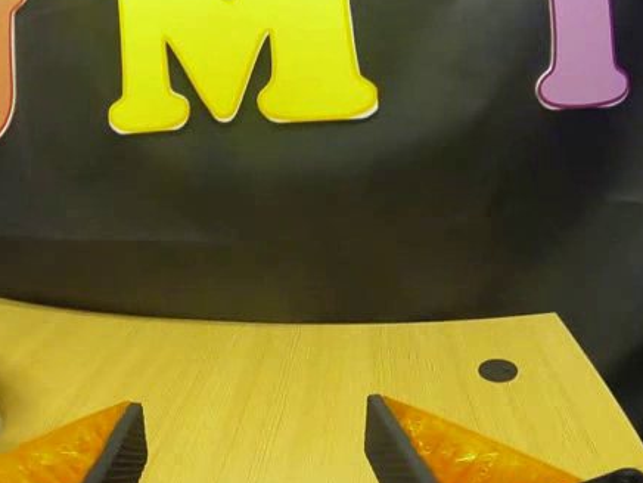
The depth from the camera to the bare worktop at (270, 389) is 57.5 cm.
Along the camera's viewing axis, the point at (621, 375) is 74.0 cm out.
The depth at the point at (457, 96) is 52.9 cm.
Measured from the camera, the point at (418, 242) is 62.9 cm away.
